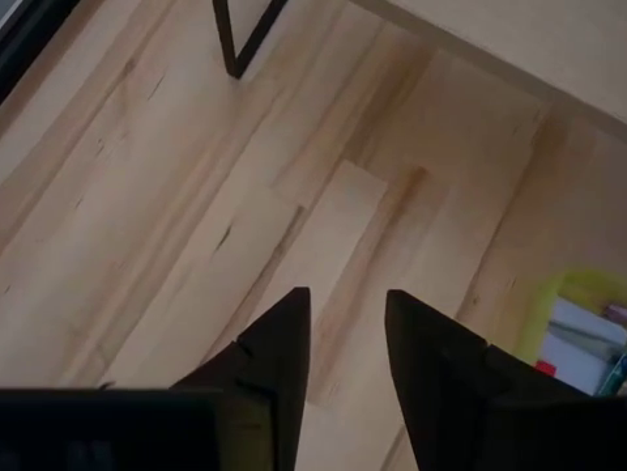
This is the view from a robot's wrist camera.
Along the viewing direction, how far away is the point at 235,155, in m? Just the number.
0.336
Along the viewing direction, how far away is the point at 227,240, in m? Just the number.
0.325
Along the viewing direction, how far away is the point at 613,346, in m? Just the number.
0.326
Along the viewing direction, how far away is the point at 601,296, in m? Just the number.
0.337
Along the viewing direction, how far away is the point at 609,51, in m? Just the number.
0.209
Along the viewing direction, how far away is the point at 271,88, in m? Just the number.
0.347
